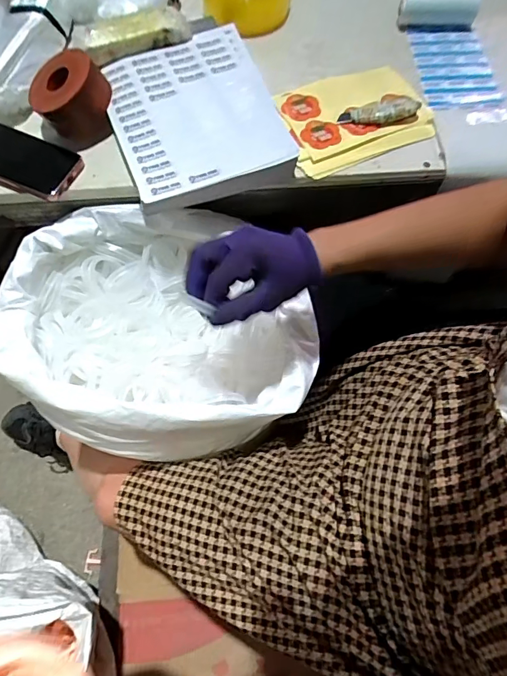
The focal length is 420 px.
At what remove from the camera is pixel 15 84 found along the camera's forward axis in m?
0.580

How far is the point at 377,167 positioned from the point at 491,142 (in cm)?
15.6

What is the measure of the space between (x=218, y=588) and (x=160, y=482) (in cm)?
14.2

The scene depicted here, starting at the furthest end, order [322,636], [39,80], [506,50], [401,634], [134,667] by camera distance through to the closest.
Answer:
[134,667]
[506,50]
[39,80]
[322,636]
[401,634]

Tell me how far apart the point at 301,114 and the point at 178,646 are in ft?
2.896

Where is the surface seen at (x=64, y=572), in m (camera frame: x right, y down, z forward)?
(-0.382, 0.475, 0.848)

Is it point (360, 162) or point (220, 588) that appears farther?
point (360, 162)

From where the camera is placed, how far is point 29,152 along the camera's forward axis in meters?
0.583

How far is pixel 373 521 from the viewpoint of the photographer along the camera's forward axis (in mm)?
404

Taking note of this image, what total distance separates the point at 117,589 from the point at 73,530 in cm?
23.4

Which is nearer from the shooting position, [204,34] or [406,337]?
[406,337]

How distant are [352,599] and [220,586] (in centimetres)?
16.3

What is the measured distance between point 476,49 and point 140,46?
49.9 cm

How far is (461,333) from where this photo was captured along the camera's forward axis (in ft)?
1.573

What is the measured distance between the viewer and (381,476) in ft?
1.342

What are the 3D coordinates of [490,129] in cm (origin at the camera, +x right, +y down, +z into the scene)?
(32.1, -28.3, 56.6)

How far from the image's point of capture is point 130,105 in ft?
1.820

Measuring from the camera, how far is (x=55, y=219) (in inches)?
23.48

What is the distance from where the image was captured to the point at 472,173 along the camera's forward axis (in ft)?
1.820

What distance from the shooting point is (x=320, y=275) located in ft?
1.357

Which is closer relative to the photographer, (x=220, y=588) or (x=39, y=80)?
(x=220, y=588)

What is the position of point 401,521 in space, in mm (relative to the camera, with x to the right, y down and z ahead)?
(131, 162, 371)

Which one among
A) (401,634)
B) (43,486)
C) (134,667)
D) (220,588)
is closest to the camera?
(401,634)
